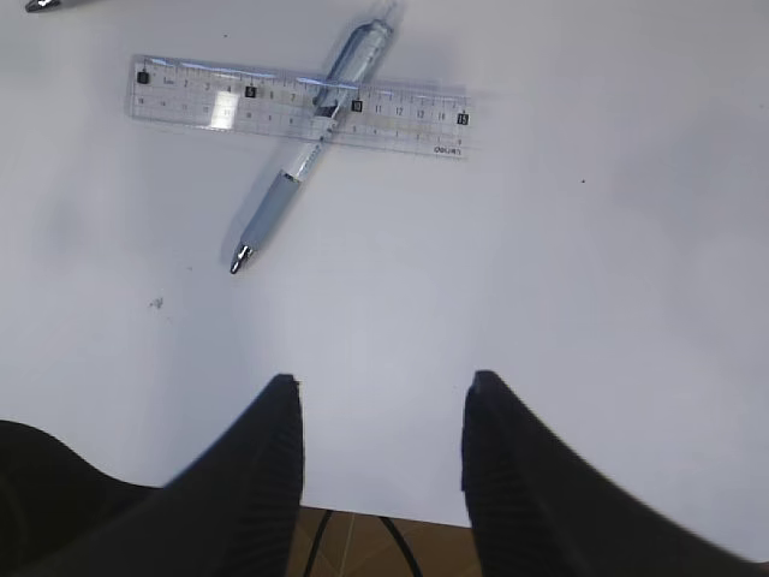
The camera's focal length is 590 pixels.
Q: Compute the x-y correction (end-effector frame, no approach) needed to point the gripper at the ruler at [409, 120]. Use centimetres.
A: 1.7 to the right and 1.9 up
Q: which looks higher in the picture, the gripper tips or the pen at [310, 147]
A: the pen at [310, 147]
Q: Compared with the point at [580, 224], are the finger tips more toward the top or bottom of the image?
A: bottom
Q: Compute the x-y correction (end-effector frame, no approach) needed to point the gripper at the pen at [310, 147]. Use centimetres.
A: 3.0 to the left and 0.9 up
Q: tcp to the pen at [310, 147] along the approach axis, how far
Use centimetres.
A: 18.0
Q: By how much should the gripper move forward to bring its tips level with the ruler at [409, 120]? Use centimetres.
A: 18.8
